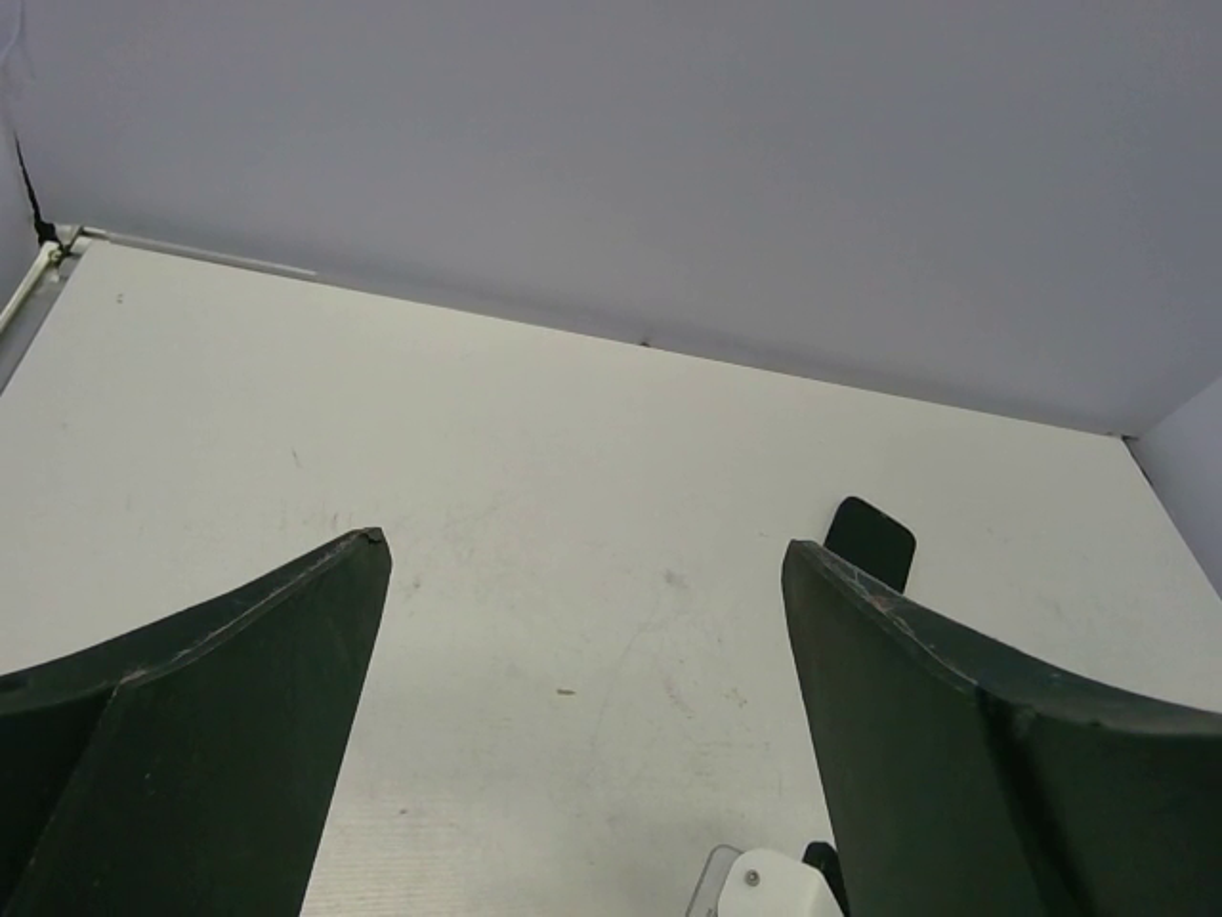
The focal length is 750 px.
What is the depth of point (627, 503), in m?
0.608
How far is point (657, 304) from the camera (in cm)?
71.3
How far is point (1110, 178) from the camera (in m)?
0.626
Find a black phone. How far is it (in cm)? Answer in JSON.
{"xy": [875, 543], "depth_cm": 65.2}
